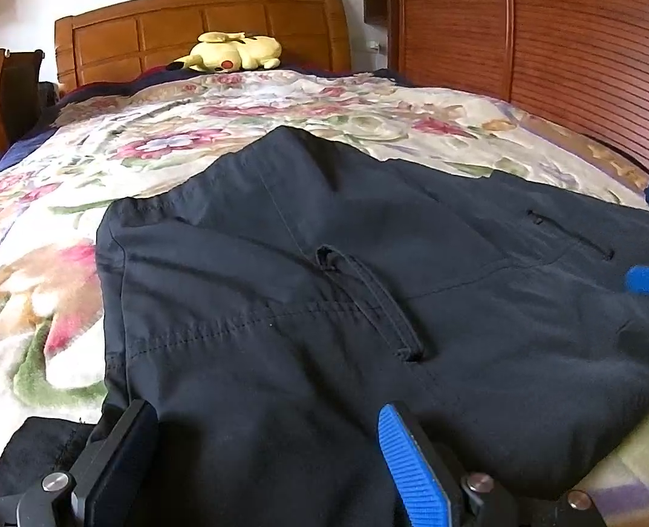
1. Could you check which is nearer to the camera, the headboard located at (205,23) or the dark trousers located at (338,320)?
the dark trousers
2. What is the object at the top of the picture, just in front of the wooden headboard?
It is a yellow plush toy.
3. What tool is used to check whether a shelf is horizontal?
A spirit level.
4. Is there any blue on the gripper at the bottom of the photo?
Yes, there is.
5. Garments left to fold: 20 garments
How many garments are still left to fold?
There are 20 garments left to fold.
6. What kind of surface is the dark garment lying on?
It is lying on a bed with a flowery cover.
